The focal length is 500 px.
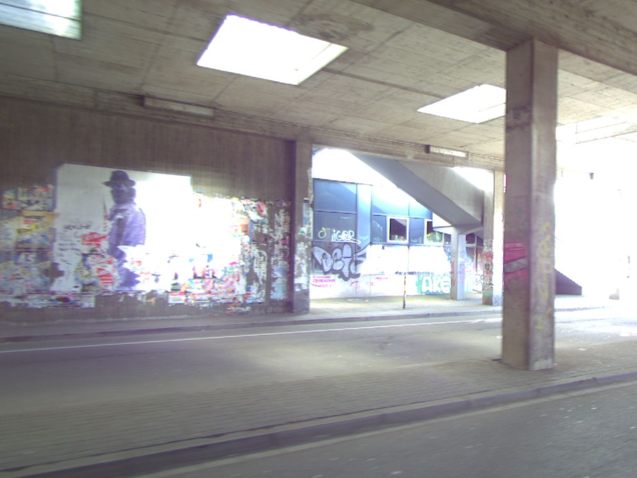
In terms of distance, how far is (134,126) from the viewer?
12.3 m

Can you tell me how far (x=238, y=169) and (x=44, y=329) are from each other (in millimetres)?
5403

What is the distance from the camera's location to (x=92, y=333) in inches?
417

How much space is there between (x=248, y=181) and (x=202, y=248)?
2.00m

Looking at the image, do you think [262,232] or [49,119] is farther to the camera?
[262,232]

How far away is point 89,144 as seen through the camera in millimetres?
11842

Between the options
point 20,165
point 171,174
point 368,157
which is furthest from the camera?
point 368,157

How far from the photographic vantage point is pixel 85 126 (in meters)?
11.8

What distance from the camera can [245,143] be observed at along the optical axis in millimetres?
13264

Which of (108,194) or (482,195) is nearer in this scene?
(108,194)

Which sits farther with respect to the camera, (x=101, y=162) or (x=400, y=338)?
(x=101, y=162)

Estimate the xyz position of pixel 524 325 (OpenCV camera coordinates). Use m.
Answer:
(2.59, 1.04, 5.99)

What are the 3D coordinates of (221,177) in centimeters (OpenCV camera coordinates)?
(-237, -146, 1301)

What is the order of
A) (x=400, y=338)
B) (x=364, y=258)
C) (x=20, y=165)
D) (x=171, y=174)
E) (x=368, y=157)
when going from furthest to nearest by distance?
(x=364, y=258), (x=368, y=157), (x=171, y=174), (x=20, y=165), (x=400, y=338)

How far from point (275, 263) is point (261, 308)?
117 centimetres

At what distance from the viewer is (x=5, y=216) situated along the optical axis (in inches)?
442

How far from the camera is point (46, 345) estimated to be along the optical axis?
8.97m

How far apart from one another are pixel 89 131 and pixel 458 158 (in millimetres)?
10266

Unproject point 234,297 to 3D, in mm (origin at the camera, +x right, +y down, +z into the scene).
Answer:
(-2078, 1436, 13053)

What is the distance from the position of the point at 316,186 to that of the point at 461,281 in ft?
24.5

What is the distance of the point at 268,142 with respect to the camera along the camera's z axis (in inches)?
534

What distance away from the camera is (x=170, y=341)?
9.40m

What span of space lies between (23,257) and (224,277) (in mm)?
4130
